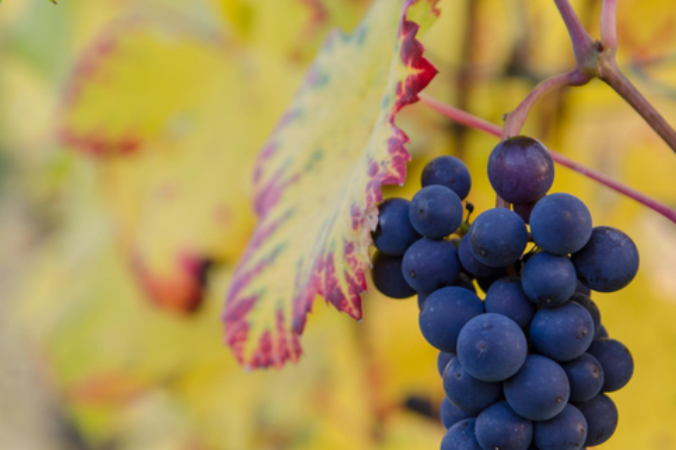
Question: Report the depth value at the bunch of grapes. Roughly is fine. Say it as you would aloud.
Answer: twenty-six centimetres

Question: What's the distance from my viewpoint to the purple grape @ (521, 169)? Roughly is fine. Say it as you would aloud.
Answer: twenty-six centimetres

Question: Tell me the distance from the viewpoint to the grape stem @ (580, 169). Roughly is fine. Say it as you would aloud.
Answer: twenty-nine centimetres

Question: In this picture, how far from the camera is the single round grape @ (538, 389)? Roughly is fine. Say it as you would aloud.
Answer: twenty-five centimetres

